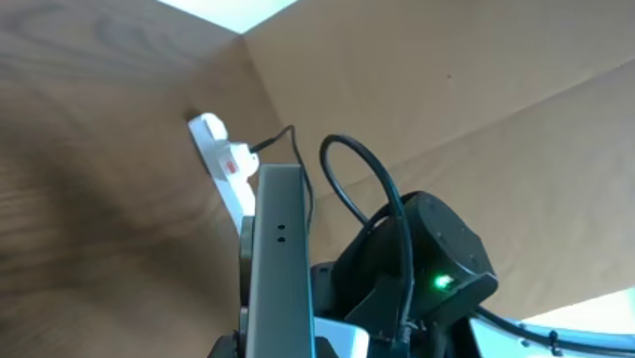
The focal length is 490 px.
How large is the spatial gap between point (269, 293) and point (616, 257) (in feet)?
3.396

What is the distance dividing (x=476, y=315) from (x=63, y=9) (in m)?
0.519

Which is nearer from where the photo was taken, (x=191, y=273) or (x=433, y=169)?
(x=191, y=273)

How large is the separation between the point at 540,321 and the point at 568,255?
14.8cm

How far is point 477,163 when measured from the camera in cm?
98.9

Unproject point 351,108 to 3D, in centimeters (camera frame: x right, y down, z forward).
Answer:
(7.0, -15.1, 104.8)

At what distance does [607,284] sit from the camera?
0.947m

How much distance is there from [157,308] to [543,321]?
2.721 ft

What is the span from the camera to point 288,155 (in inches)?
41.25

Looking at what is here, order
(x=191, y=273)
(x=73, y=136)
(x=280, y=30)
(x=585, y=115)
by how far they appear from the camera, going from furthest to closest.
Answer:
(x=280, y=30)
(x=585, y=115)
(x=191, y=273)
(x=73, y=136)

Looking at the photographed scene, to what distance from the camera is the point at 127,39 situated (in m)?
0.630

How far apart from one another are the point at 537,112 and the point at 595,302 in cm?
39.6

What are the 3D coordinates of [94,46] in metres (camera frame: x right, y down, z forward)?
(-0.261, -0.154, 0.553)

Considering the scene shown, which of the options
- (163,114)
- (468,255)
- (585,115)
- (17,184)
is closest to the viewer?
(468,255)

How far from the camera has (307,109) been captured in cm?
107.4

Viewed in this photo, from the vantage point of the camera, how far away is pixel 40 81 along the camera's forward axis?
446 mm

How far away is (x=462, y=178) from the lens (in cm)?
99.9

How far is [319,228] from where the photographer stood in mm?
1062

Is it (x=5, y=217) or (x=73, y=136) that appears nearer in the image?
(x=5, y=217)

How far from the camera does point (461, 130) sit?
3.253ft

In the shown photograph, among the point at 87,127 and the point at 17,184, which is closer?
the point at 17,184

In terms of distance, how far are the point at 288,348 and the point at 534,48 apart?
0.995 m

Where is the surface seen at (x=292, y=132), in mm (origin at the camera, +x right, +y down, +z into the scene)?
(-57, -104, 1080)
